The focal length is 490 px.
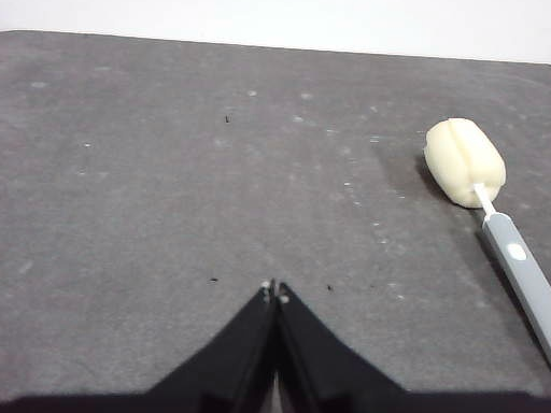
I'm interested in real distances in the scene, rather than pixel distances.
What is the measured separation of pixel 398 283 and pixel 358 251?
0.037 metres

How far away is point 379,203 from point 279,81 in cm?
27.8

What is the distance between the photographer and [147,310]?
0.278m

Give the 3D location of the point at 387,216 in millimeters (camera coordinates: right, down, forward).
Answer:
(87, 8, 379)

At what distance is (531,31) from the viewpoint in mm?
733

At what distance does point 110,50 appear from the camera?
656mm

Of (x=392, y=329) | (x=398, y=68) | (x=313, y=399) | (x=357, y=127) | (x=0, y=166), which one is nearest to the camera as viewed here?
(x=313, y=399)

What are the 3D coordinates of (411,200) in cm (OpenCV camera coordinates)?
(11.2, -0.5, 40.3)

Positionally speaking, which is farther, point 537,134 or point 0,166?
point 537,134

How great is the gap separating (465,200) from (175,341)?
256mm

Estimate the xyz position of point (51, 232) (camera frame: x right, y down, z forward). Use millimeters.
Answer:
(-150, 18, 328)

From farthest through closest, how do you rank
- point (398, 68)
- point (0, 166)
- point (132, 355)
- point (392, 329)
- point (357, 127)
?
point (398, 68)
point (357, 127)
point (0, 166)
point (392, 329)
point (132, 355)

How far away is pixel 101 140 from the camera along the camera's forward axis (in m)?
0.442

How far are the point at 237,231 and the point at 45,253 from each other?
0.124 m

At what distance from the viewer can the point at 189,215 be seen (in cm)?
35.7

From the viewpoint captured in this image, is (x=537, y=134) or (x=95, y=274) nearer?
(x=95, y=274)

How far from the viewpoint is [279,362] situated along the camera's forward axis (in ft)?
0.370

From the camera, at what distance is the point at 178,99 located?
536mm

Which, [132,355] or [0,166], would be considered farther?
[0,166]

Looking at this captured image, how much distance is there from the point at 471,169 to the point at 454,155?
1.9 cm

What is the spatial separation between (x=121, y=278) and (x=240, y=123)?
0.806ft

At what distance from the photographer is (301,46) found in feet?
2.389

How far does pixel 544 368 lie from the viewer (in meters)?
0.268
